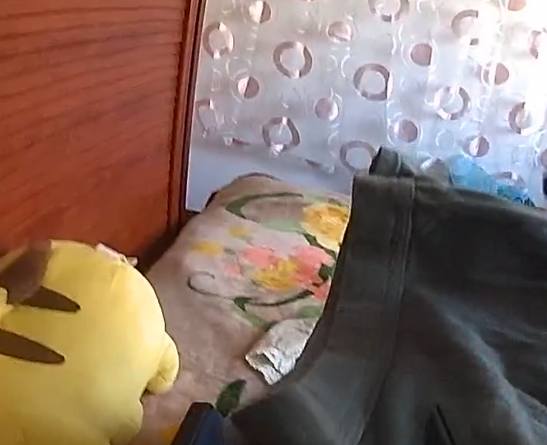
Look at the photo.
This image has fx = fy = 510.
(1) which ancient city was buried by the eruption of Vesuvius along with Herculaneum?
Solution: Pompeii
(2) Tell me the depth offset from the yellow plush toy at x=23, y=399 to the patterned curtain at x=459, y=11. (Unit: inches) Format: JSON
Solution: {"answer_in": 52.3}
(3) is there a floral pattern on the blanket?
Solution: Yes, it has flowers on it.
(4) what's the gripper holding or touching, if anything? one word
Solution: Clothing
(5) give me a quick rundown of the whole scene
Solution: A dark grey-green garment is held up in the foreground over a bed with a flowered blanket. A yellow plush toy with brown stripes sits on the left by a reddish-brown wooden panel. Behind the bed hangs a pale, sheer curtain with a circle pattern.
